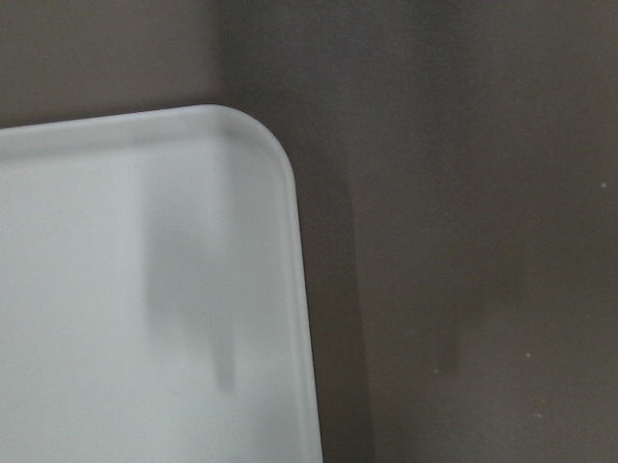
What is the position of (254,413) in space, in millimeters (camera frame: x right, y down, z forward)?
(-24, 78, 190)

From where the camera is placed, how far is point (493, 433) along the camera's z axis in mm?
184

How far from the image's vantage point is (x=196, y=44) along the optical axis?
18.6cm

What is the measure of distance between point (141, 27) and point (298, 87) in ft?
0.235

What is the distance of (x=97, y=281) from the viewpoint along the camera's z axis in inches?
7.59

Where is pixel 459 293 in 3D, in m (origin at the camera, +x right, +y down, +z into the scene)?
(0.061, 0.026, 0.183)

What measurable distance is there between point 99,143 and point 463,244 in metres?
0.158

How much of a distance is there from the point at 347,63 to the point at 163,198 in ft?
0.311

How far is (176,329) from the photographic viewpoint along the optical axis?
7.52 inches

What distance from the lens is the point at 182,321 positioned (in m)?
0.191

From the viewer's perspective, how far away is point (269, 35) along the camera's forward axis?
0.604 feet

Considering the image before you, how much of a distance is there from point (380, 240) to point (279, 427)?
0.296 feet

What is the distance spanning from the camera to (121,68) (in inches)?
7.45

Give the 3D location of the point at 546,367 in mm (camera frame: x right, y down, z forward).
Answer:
(96, 56, 181)

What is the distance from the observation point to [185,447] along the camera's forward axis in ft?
0.633

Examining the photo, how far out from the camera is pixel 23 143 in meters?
0.191

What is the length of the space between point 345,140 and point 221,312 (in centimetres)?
8.9

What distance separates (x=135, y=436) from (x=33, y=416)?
4.8 cm
